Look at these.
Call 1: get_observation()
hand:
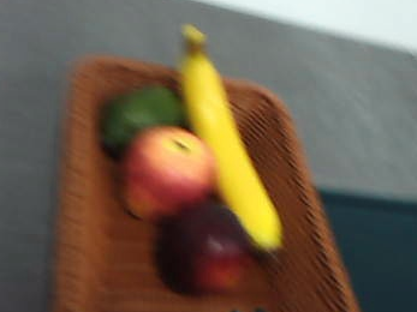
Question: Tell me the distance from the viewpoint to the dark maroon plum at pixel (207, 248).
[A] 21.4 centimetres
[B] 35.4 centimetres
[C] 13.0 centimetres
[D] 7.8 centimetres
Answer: B

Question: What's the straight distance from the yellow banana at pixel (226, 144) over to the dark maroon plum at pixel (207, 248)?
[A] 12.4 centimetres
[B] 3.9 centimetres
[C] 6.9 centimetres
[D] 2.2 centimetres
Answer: A

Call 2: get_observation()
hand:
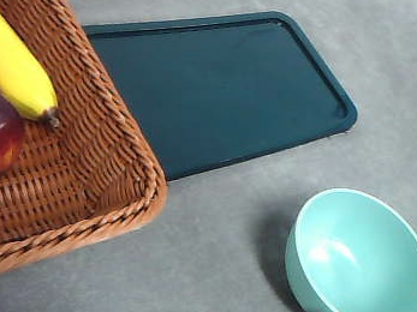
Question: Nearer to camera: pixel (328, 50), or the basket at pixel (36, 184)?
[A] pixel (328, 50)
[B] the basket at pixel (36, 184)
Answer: B

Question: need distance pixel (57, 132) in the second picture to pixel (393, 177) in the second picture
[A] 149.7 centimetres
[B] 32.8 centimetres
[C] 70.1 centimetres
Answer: B

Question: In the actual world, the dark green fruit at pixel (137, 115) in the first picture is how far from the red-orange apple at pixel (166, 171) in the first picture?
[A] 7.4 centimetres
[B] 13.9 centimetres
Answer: A

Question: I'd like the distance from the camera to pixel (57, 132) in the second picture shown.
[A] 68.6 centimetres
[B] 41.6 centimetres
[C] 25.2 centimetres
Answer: B

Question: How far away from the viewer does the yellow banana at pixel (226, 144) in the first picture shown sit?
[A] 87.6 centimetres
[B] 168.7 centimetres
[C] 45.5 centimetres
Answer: C

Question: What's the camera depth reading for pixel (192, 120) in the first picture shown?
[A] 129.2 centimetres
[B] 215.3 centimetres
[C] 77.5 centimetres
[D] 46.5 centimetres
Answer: D

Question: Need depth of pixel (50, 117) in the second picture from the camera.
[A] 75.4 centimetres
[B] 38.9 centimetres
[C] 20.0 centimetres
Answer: B

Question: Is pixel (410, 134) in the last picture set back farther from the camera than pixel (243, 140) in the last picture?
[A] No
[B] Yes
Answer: B

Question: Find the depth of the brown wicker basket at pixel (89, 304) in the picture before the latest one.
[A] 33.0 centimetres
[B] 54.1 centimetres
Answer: A

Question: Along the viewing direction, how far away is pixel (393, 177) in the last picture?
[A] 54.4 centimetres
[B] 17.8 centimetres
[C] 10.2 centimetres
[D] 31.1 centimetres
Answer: A

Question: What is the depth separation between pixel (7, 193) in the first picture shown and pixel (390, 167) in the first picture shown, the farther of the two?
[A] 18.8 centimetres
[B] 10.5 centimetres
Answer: A

